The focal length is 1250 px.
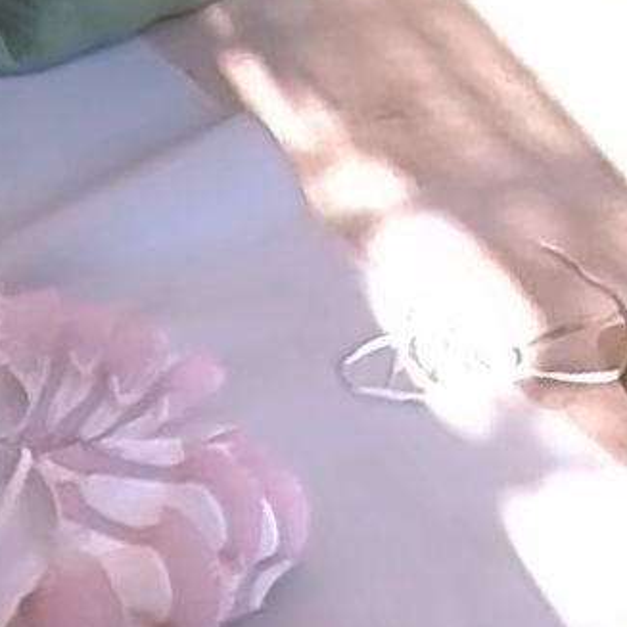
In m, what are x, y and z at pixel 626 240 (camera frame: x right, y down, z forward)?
(0.292, -0.068, 1.155)

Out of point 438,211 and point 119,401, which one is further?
point 438,211

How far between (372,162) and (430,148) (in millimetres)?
61

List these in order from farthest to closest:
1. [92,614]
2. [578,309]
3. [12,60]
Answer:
[12,60] > [578,309] > [92,614]

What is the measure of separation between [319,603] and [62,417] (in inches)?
9.34

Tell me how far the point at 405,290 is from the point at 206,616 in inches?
15.61

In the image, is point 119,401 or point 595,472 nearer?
point 119,401

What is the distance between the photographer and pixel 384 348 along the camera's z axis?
106.3cm

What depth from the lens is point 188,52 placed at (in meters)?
1.346

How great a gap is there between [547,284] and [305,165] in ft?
0.924

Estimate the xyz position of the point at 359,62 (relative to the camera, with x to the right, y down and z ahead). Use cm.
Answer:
(4.9, -26.9, 132.7)

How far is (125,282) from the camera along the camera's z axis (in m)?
1.059

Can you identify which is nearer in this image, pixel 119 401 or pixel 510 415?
pixel 119 401

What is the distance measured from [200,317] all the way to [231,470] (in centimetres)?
23.1

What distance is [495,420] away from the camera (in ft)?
3.322

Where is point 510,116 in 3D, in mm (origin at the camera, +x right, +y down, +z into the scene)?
(205, -205, 1282)

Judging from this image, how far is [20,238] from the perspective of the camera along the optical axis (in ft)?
3.590

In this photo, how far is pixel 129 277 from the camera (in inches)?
42.01

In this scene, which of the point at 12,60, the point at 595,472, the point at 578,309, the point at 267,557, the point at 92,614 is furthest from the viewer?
the point at 12,60

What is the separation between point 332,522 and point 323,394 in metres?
0.119

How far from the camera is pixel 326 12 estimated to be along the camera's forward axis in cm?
142.5

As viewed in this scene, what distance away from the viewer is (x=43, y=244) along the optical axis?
3.571 ft

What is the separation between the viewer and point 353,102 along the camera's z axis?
4.243ft
